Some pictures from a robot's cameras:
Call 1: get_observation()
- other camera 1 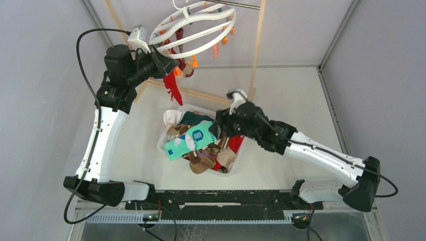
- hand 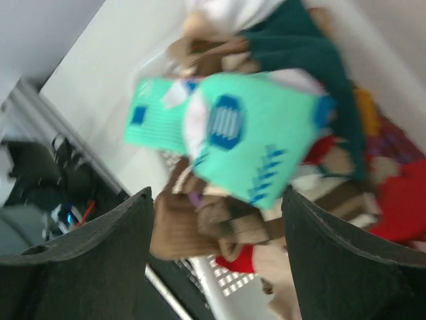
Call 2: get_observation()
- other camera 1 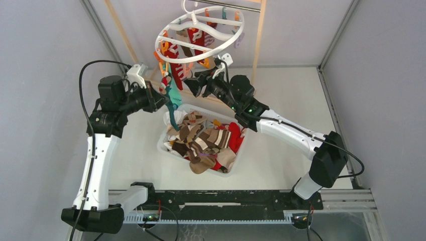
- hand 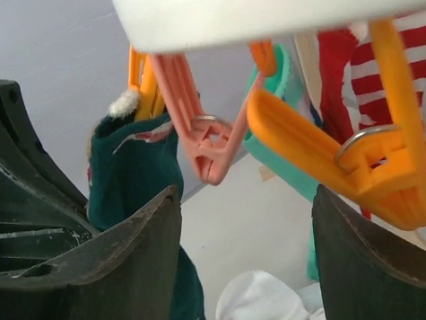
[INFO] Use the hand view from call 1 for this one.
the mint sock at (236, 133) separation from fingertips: 9 cm
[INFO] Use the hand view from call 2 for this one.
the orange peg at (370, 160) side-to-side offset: Right by 3 cm
